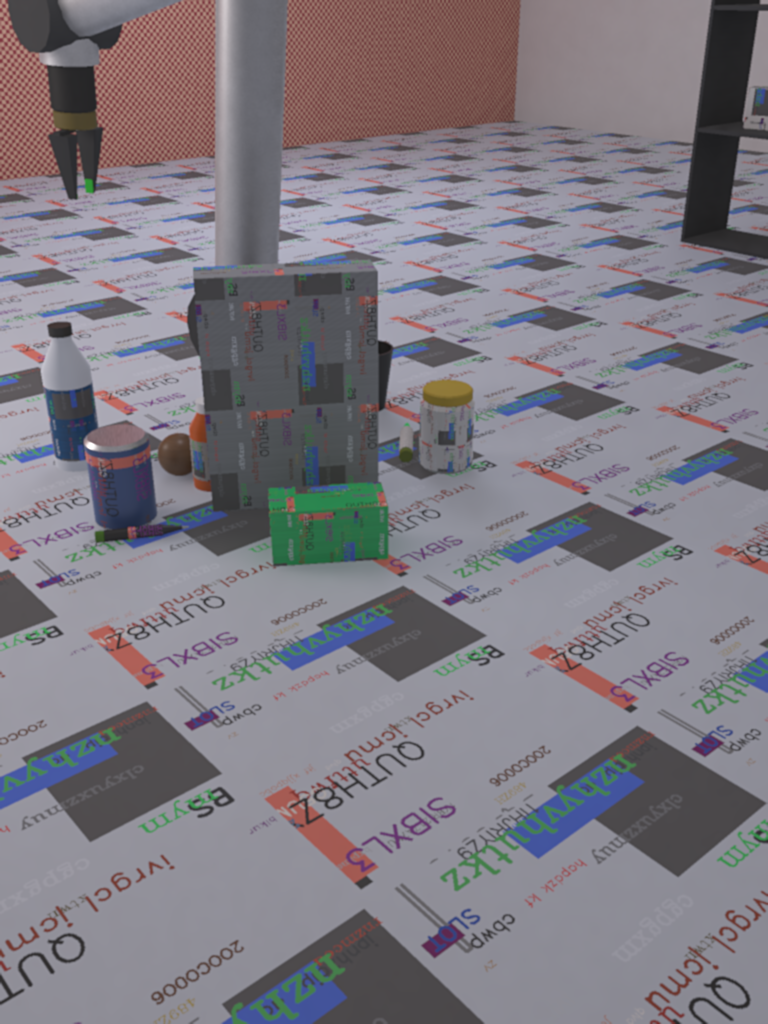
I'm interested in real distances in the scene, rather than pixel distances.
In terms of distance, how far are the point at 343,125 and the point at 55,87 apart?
281.2 cm

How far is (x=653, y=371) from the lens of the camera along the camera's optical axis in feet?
5.685

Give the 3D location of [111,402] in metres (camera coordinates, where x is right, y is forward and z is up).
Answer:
(-0.422, 1.609, 0.169)

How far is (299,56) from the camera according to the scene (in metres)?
3.913

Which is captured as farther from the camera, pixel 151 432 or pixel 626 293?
pixel 626 293

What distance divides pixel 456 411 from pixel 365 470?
0.146 metres

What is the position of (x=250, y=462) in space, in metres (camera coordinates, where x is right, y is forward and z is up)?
(-0.161, 1.256, 0.060)

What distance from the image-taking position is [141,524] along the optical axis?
123.5 cm

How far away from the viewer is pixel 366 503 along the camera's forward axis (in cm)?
115.0

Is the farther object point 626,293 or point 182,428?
point 626,293

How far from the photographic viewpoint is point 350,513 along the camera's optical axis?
1.142 meters

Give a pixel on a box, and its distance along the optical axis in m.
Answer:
[328, 523], 1.144 m

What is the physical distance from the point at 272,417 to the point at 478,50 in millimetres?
3774

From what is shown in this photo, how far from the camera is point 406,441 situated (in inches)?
56.13

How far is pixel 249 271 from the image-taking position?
1.174 meters

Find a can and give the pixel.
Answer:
[121, 476]

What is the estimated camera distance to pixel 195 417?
1.301 metres

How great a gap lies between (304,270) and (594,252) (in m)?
1.472

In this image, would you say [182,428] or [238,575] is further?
[182,428]
